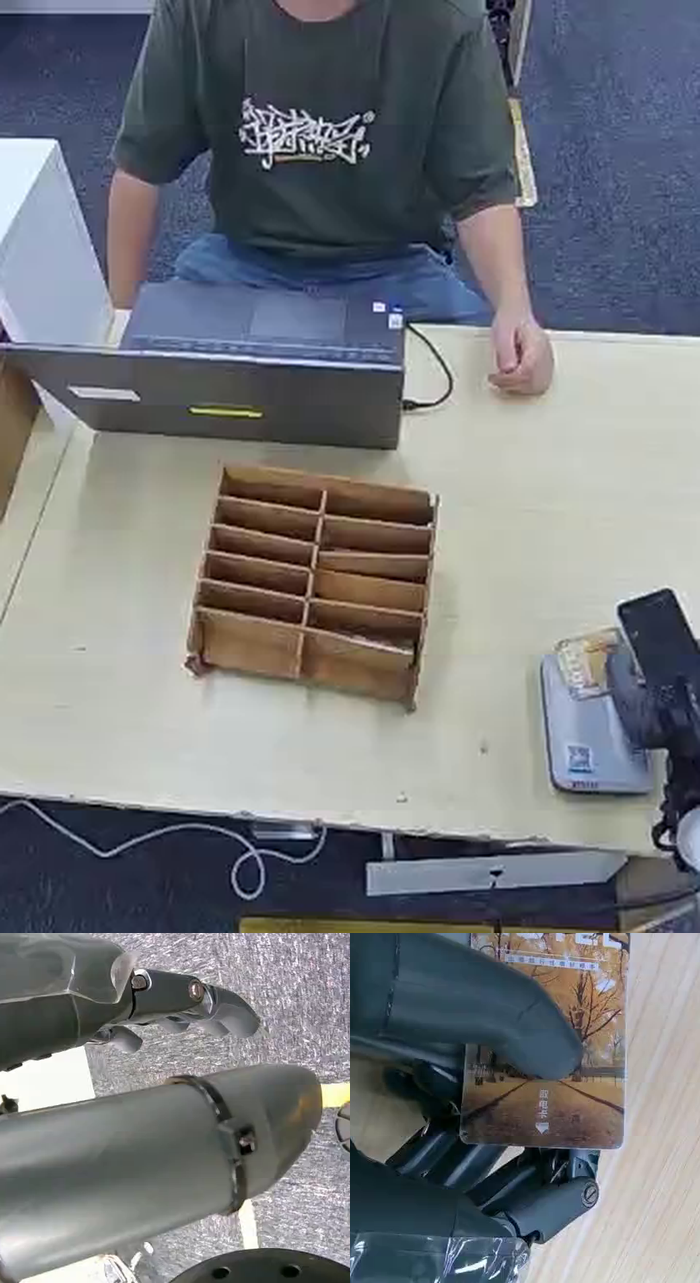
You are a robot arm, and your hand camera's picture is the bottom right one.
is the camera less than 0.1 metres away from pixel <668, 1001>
no
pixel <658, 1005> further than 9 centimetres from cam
yes
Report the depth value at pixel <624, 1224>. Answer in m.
around 0.177 metres
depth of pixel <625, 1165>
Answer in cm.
around 16.8 centimetres
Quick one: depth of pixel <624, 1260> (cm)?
around 18.3 centimetres
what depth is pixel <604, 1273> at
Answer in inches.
around 7.2 inches
